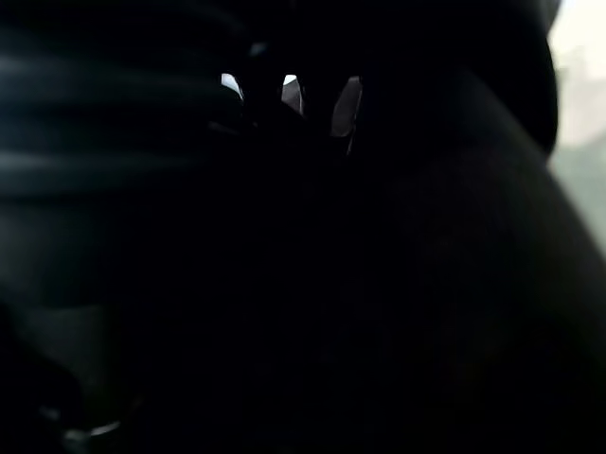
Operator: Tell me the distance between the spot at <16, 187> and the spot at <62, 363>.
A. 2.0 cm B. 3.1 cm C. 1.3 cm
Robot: B.
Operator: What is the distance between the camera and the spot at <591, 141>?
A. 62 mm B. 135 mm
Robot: B.
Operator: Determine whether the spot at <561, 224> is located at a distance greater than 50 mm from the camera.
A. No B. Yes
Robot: B.
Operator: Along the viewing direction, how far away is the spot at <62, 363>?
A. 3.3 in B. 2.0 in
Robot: B.
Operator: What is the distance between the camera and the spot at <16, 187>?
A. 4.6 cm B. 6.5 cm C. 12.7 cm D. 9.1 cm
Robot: A.
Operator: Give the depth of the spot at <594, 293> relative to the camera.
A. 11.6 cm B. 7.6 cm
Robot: B.
